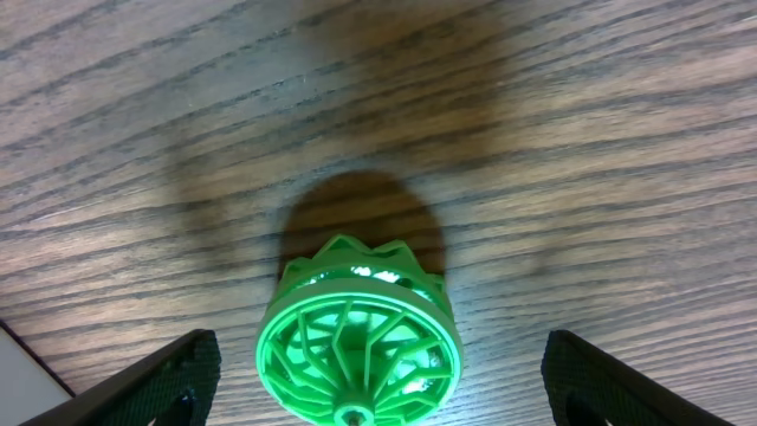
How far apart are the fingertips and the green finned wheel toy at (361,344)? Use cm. around 0.8 centimetres
